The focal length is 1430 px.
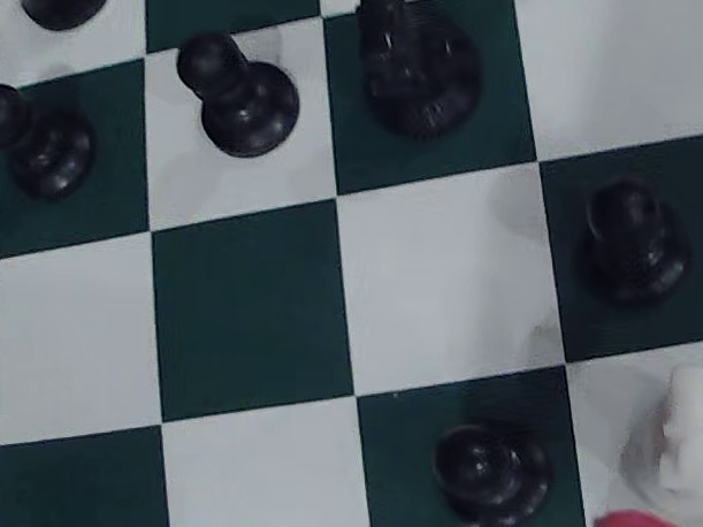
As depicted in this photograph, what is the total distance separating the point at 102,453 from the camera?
0.26 metres

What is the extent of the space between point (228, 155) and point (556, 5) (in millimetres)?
67

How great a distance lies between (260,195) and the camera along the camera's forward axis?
26.1 centimetres

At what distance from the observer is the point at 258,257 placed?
257 mm

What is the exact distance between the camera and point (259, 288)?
256 mm

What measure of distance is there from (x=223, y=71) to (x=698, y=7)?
86 millimetres

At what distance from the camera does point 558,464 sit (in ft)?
0.77

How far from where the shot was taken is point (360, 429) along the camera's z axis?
24.5 cm

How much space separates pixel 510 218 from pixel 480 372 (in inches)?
1.09

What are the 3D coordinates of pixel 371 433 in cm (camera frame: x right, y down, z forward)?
(0.3, 2.9, 24.4)

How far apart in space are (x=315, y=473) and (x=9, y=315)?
0.07m

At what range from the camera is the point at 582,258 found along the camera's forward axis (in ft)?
0.79

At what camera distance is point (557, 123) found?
25.0 cm

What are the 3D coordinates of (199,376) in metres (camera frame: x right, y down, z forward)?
(-0.027, 0.020, 0.254)

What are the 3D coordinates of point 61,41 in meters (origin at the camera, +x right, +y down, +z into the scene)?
(-0.059, -0.045, 0.281)

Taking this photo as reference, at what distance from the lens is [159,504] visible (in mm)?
251
